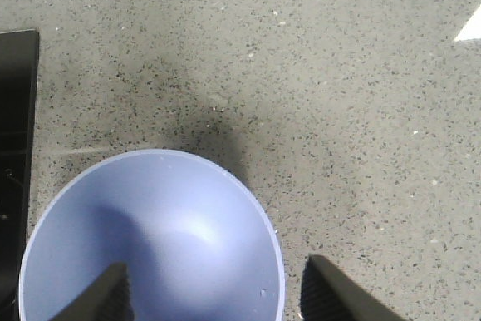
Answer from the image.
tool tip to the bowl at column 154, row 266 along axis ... 15.2 centimeters
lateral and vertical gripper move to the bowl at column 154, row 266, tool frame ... 4.4 centimeters to the left; 9.0 centimeters down
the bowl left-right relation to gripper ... left
